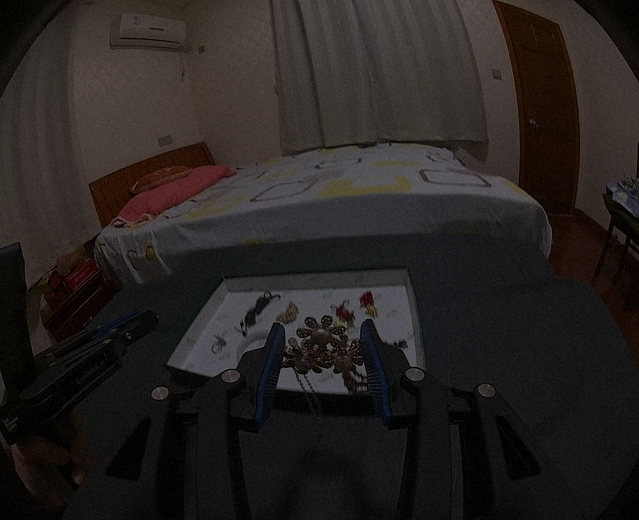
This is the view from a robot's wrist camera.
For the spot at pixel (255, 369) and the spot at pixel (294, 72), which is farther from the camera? the spot at pixel (294, 72)
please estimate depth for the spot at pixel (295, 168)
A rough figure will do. about 1.2m
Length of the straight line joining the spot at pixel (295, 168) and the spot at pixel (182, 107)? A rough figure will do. about 1.6m
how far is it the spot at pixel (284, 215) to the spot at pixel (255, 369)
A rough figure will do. about 0.6m
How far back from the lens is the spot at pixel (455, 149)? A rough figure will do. about 1.6m
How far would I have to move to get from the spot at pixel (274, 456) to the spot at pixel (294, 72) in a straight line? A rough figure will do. about 2.2m
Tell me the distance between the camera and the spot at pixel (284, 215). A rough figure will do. about 0.6m
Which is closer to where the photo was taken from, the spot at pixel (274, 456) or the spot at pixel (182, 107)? the spot at pixel (274, 456)
